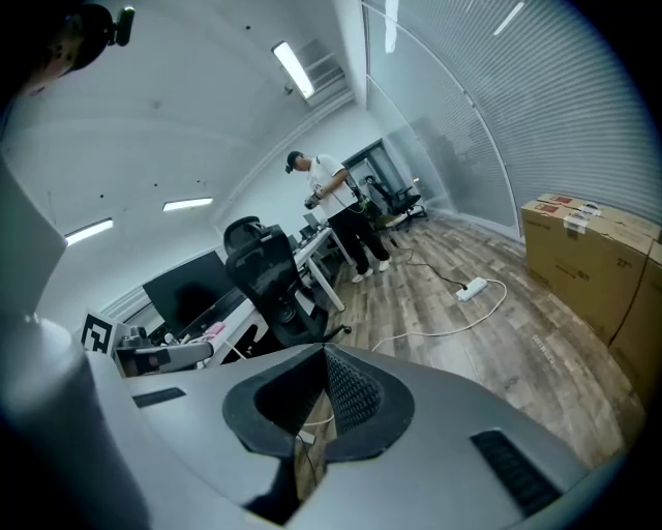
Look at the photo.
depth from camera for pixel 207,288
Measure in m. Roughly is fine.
0.93 metres

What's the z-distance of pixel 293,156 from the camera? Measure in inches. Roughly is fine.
59 inches

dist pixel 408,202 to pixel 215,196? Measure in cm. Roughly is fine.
467 centimetres

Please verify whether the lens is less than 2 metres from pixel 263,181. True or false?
False

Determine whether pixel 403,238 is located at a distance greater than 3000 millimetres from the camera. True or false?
False

